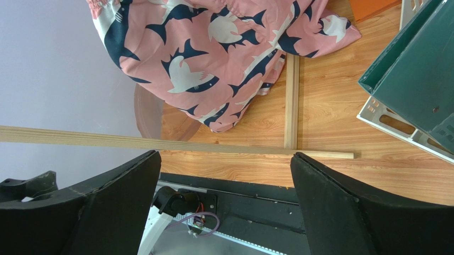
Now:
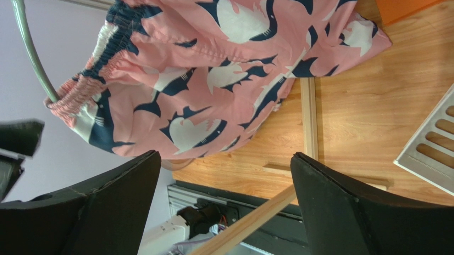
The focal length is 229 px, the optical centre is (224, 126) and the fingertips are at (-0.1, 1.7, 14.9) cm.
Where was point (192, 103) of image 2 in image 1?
[193, 37]
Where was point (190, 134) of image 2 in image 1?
[186, 78]
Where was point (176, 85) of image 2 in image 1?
[183, 11]
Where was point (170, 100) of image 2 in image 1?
[176, 28]
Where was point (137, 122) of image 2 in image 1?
[146, 37]
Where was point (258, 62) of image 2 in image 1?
[251, 22]
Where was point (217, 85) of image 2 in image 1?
[216, 38]
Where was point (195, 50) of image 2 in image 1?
out of view
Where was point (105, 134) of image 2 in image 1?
[120, 32]
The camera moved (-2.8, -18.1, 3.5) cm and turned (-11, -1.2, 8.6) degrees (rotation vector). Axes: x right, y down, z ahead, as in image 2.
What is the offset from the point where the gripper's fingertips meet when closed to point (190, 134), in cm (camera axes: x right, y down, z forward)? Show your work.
Same point in image 1: (186, 78)
Lens distortion: small
Corrected for the turn = (186, 78) rotated by (11, 1.2, -8.6) degrees = (178, 36)
Parallax in y = 36 - 134 = -98 px
Pixels from centre = 36 - 126 = -90 px
Depth = (focal length * move down - pixels from centre * move ahead) / parallax = (229 * (-18.1) - (-90) * 3.5) / (-98) = (-4144.9 - (-315)) / (-98) = -3829.9 / (-98) = 39.1 cm
Right of the camera ~ -5.6 cm
Down from the camera ~ 1.3 cm
From the fingertips = (right, down, depth) - fingertips = (-5.6, 1.3, 39.1) - (-0.1, 1.7, 14.9) = (-5.5, -0.4, 24.2) cm
Is that point where the fingertips would close? no
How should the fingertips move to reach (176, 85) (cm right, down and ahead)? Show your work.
Same point in image 1: (183, 11)
Lens distortion: small
Corrected for the turn = (183, 11) rotated by (11, 1.2, -8.6) degrees = (161, -41)
Parallax in y = -41 - 85 = -126 px
Pixels from centre = -41 - 126 = -167 px
Depth = (focal length * move down - pixels from centre * move ahead) / parallax = (229 * (-18.1) - (-167) * 3.5) / (-126) = (-4144.9 - (-584.5)) / (-126) = -3560.4 / (-126) = 28.3 cm
Right of the camera = (x - centre x) * depth / focal length = (176 - 224) * 28.3 / 229 = -5.9 cm
Down from the camera = (y - centre y) * depth / focal length = (85 - 126) * 28.3 / 229 = -5.1 cm
From the fingertips = (right, down, depth) - fingertips = (-5.9, -5.1, 28.3) - (-0.1, 1.7, 14.9) = (-5.8, -6.8, 13.4) cm
Is that point where the fingertips would close? no
